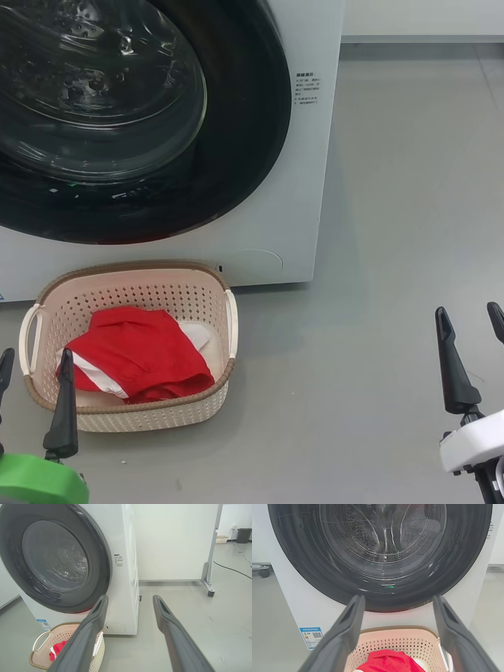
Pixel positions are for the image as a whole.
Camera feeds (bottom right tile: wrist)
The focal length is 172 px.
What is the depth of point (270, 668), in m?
0.558
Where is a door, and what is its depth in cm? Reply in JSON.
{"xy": [379, 526], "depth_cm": 44.2}
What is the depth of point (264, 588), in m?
0.965
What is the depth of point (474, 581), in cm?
51.1
